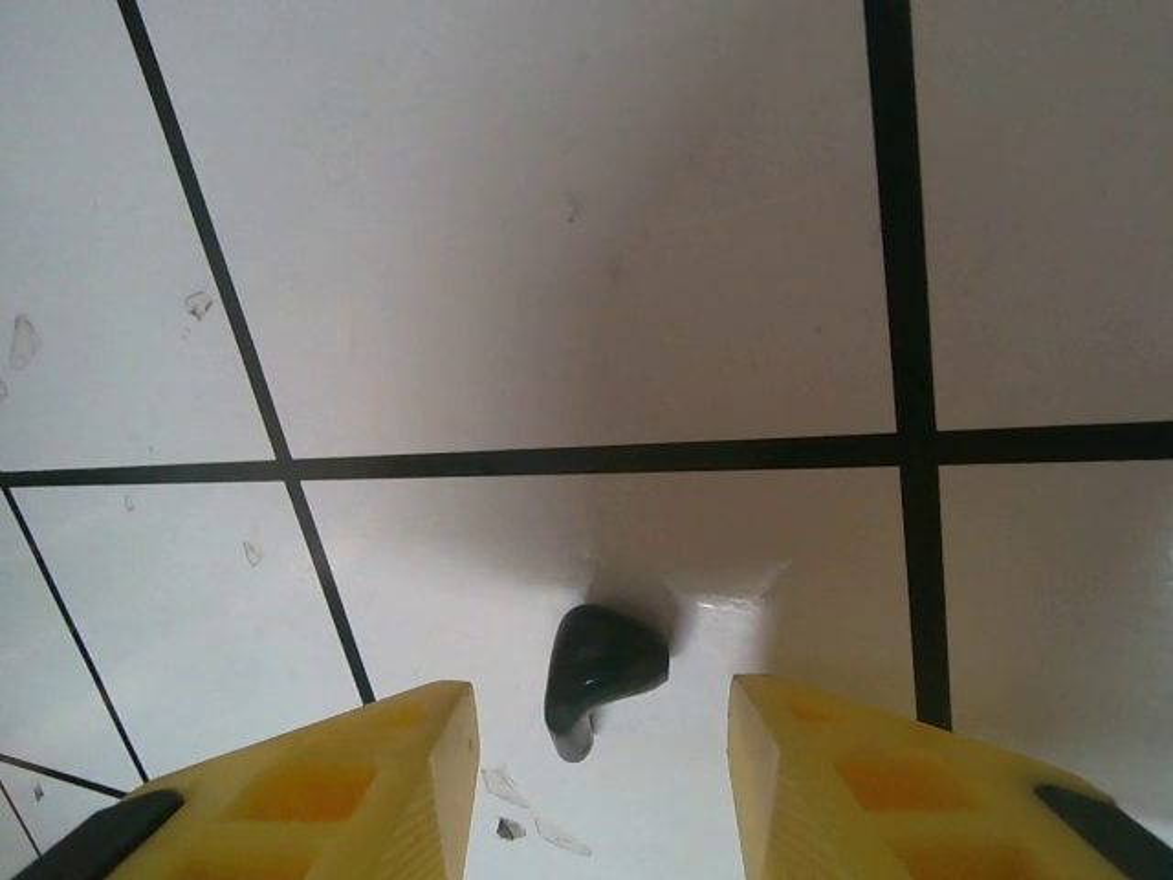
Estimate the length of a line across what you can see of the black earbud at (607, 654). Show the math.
Real size ≈ 2.0 cm
Edges: (545, 713), (645, 619)
Apparent size = √((645 − 545)² + (713 − 619)²) = 137 px
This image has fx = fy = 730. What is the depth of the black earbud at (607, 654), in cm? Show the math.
Depth = focal length × real size / apparent size = 730 × 2.0 / 137 = 10.7 cm
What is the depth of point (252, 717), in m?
0.16
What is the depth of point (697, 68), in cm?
7.4
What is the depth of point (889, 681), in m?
0.09
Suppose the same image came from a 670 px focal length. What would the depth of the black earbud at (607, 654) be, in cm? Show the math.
Depth = focal length × real size / apparent size = 670 × 2.0 / 137 = 9.8 cm
